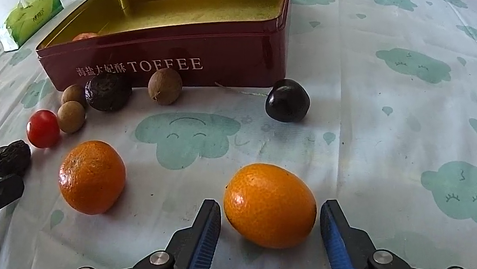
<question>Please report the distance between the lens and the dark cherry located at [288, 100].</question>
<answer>0.152m</answer>
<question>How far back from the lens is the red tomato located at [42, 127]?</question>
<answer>0.144m</answer>
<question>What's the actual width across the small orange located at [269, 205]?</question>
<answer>0.040m</answer>
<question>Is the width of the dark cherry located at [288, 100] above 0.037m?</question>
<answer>nope</answer>
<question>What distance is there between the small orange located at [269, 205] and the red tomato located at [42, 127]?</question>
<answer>0.179m</answer>
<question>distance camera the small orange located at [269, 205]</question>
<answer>0.100m</answer>
